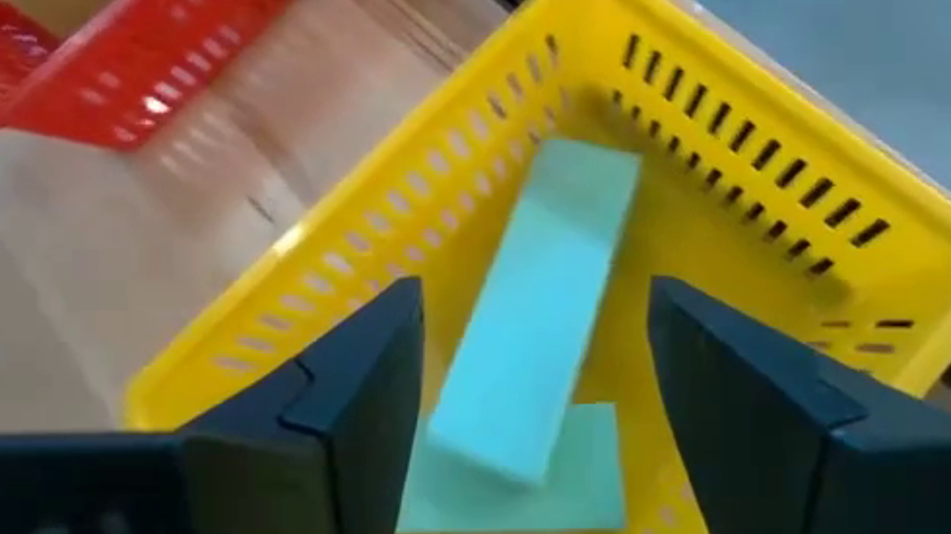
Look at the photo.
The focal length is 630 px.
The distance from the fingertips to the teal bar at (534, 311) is 2.0 inches.
